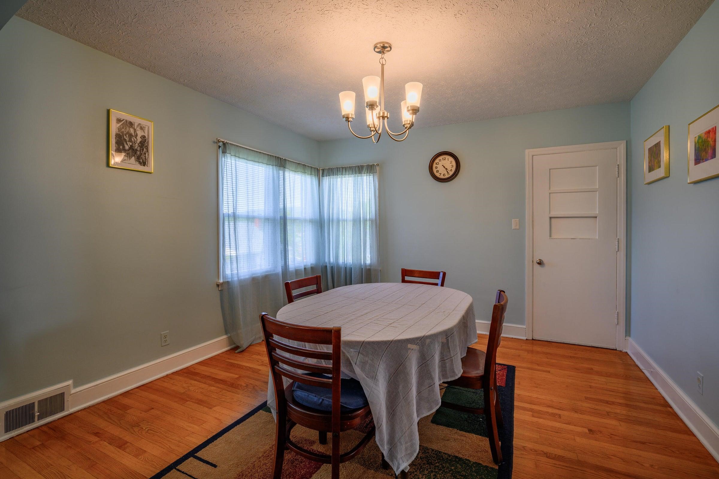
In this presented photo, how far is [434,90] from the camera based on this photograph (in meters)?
2.98

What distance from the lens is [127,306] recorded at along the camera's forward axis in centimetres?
253

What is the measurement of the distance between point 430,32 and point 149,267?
265cm

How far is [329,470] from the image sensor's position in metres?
1.71

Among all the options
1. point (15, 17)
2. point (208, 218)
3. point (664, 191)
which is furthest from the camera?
point (208, 218)

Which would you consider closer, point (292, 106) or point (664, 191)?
point (664, 191)

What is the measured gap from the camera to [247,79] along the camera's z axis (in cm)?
277

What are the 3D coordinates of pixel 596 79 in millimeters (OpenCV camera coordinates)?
(1949, -1316, 2773)

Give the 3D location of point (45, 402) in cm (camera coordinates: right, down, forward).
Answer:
(-195, 101, 210)

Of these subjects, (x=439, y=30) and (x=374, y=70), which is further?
(x=374, y=70)

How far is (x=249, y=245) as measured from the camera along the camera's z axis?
3.51 meters

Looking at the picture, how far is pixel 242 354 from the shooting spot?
3.27 metres

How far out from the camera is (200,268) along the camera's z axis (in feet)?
10.1

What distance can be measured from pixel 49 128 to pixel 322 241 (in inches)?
117

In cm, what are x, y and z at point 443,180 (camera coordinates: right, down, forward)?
(100, -69, 400)

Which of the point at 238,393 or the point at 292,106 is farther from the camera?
the point at 292,106

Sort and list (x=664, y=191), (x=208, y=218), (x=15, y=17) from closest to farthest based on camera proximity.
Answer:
(x=15, y=17)
(x=664, y=191)
(x=208, y=218)

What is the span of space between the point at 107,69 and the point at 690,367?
4.34m

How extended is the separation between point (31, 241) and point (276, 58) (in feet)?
6.41

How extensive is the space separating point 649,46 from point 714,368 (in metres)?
2.04

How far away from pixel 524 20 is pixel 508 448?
2.45m

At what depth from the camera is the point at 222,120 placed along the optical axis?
10.8 feet

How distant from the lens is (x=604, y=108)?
334 centimetres
